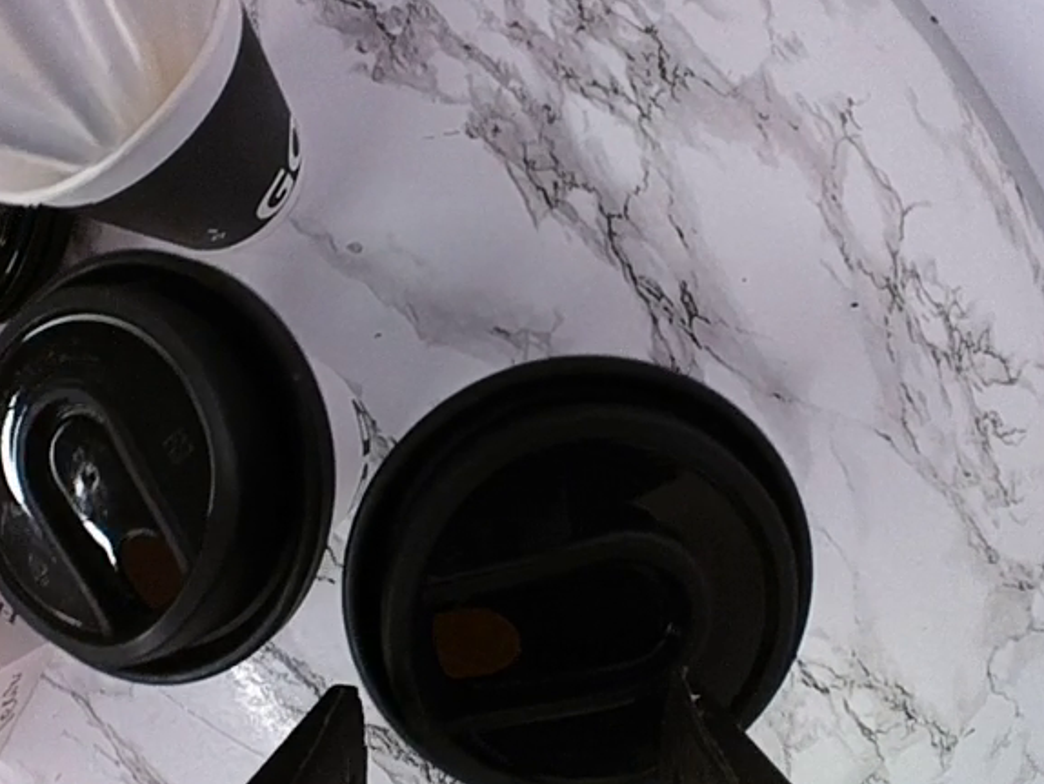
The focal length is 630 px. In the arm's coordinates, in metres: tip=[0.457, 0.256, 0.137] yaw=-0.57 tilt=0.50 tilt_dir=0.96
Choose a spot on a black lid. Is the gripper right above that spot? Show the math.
Black lid: at (148, 439)
Going straight down, the gripper lands at: (512, 699)
Gap right in the picture ≈ -0.062 m
Gap up in the picture ≈ 0.046 m
Picture right, in the arm's axes = (cos(yaw), sin(yaw)) = (cos(-0.57), sin(-0.57)) = (0.842, -0.540)
Picture up, in the arm's axes = (-sin(yaw), cos(yaw)) = (0.540, 0.842)
Move = gap right · picture right + gap up · picture up = -0.062 · (0.842, -0.540) + 0.046 · (0.540, 0.842) = (-0.027, 0.072) m
Goal = tip + move = (0.457, 0.256) + (-0.027, 0.072) = (0.430, 0.328) m
Distance to move = √((-0.027)² + 0.072²) = 0.077 m
Lined up (within 0.02 m)? 0.077 ≥ 0.02, so no
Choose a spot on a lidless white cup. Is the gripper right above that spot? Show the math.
Lidless white cup: at (204, 177)
Going straight down, the gripper lands at: (512, 699)
Gap right in the picture ≈ -0.081 m
Gap up in the picture ≈ 0.115 m
Picture right, in the arm's axes = (cos(yaw), sin(yaw)) = (cos(-0.57), sin(-0.57)) = (0.842, -0.540)
Picture up, in the arm's axes = (-sin(yaw), cos(yaw)) = (0.540, 0.842)
Move = gap right · picture right + gap up · picture up = -0.081 · (0.842, -0.540) + 0.115 · (0.540, 0.842) = (-0.006, 0.141) m
Goal = tip + move = (0.457, 0.256) + (-0.006, 0.141) = (0.451, 0.397) m
Distance to move = √((-0.006)² + 0.141²) = 0.141 m
Lined up (within 0.02 m)? 0.141 ≥ 0.02, so no
